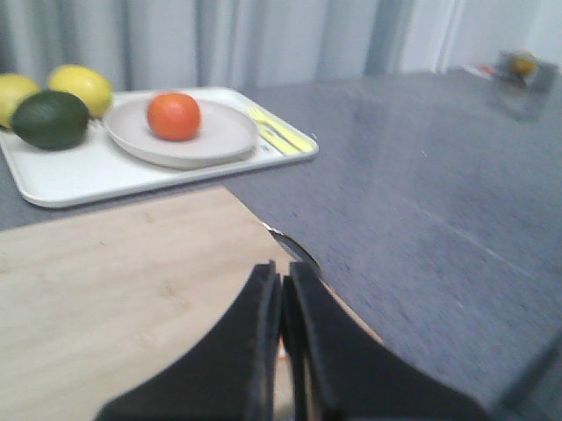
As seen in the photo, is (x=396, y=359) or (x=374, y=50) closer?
(x=396, y=359)

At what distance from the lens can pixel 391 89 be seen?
3.337ft

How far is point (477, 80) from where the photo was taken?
1232mm

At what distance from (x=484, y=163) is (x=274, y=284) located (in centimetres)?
67.1

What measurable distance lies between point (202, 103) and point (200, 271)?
0.378 metres

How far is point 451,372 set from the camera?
0.323 metres

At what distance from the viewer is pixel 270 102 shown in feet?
2.648

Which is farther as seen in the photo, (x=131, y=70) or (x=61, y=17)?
(x=131, y=70)

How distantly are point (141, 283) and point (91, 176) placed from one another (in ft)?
0.652

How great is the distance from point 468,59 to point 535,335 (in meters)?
1.110

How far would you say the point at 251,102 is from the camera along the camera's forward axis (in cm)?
74.0

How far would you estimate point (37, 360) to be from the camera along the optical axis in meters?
0.263

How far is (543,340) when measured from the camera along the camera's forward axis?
1.200 ft

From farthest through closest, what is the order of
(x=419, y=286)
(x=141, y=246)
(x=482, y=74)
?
(x=482, y=74) → (x=419, y=286) → (x=141, y=246)

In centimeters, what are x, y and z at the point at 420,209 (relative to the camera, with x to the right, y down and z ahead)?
(17.0, 2.2, 53.2)

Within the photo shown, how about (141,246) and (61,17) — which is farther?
(61,17)

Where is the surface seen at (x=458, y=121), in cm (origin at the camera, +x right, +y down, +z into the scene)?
(35.5, -14.0, 86.9)

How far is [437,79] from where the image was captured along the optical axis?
1172 mm

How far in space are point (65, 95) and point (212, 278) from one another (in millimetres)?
308

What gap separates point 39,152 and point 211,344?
1.681ft

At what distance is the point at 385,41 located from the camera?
1087 mm

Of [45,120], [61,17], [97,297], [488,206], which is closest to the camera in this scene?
[97,297]

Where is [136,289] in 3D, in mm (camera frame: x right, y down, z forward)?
(-110, 75, 327)
